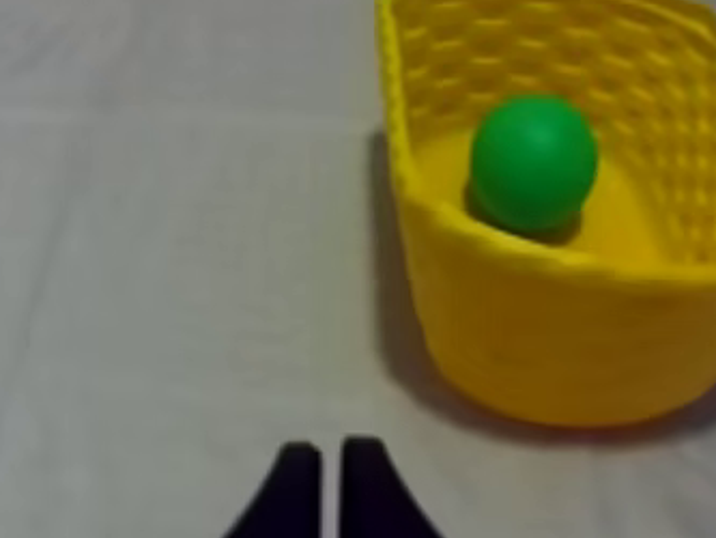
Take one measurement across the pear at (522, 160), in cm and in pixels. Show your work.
Actual span ≈ 5.8 cm
Edge pixels: (472, 144), (592, 184)
Span in the image = √((592 - 472)² + (184 - 144)²) = 126 px
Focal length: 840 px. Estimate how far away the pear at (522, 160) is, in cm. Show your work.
Depth = focal length · actual span / span in the image = 840 · 5.8 / 126 = 38.7 cm
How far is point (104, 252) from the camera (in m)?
0.363
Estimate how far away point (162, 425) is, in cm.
30.3
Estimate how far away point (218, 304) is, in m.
0.348
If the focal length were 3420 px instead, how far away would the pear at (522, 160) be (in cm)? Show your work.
Depth = focal length · actual span / span in the image = 3420 · 5.8 / 126 = 157.4 cm
